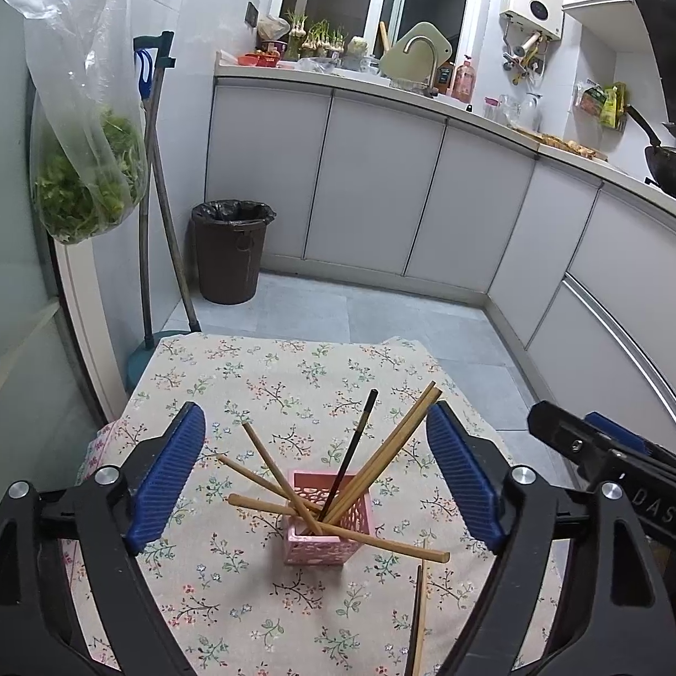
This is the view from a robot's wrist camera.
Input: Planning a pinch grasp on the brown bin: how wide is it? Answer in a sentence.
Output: I'd estimate 0.245 metres.
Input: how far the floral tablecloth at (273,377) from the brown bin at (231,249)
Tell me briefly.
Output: Straight line: 0.615 metres.
